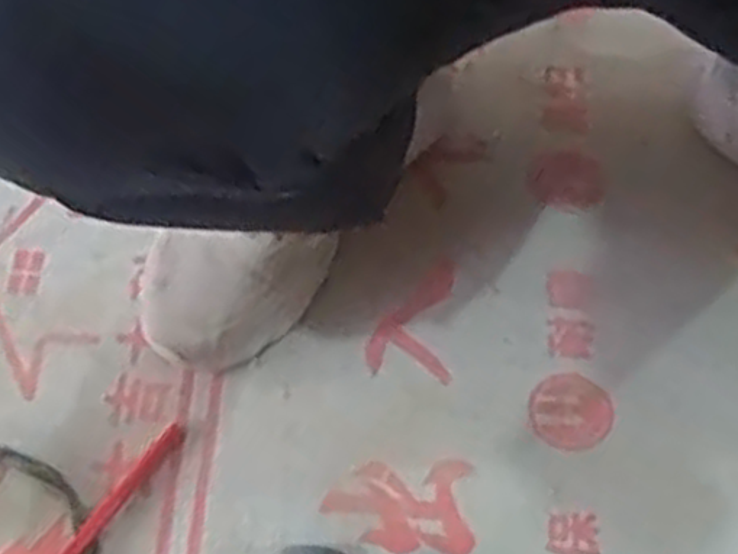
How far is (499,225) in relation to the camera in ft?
2.39

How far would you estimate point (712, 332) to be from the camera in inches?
26.96

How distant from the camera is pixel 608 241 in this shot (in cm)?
72.4

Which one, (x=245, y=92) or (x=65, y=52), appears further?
(x=245, y=92)

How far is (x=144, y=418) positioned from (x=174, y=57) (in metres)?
0.37

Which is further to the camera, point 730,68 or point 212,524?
point 730,68

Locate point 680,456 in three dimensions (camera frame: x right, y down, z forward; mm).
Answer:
(195, 112, 648)

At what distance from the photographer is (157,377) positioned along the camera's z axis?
0.67 m

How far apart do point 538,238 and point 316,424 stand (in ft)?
0.66

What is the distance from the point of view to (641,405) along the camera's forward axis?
0.66 metres

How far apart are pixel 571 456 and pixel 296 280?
20.5cm

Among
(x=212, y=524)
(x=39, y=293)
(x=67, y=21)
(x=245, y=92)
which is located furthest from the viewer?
(x=39, y=293)

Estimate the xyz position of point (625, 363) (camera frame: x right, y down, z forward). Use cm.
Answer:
(16.6, 5.6, 67.5)

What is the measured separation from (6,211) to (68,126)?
0.45 meters

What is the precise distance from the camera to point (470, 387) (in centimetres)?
67.1

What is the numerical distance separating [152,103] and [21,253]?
0.42 m

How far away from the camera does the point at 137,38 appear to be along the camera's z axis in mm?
324

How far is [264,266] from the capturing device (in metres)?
0.66

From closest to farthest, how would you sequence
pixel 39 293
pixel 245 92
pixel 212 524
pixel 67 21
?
1. pixel 67 21
2. pixel 245 92
3. pixel 212 524
4. pixel 39 293

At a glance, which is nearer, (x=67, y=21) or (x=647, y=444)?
(x=67, y=21)

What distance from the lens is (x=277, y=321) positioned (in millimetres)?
677

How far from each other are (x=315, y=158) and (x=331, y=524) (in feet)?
1.03

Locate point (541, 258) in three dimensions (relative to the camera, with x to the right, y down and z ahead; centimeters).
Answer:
(11.7, -1.2, 71.5)
